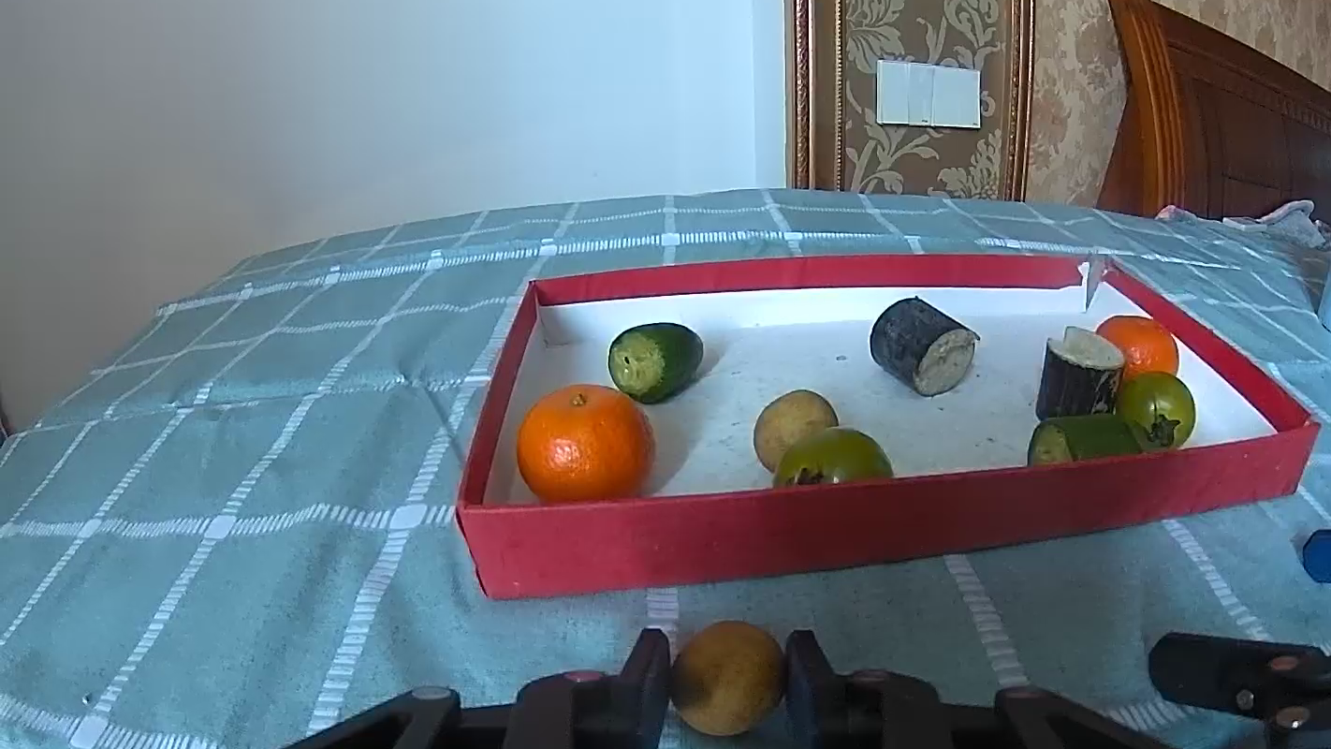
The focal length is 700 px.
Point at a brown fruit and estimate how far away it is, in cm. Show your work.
Pixel: (728, 677)
Opposite edges: (724, 738), (732, 620)
Size in pixels = √((732 − 724)² + (738 − 620)²) = 118 px
Actual size ≈ 2.5 cm
Distance from the camera = focal length × actual size ÷ size in pixels = 700 × 2.5 ÷ 118 = 14.8 cm
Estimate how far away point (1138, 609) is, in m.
0.181
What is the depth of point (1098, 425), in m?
0.206
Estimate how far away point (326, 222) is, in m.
0.728
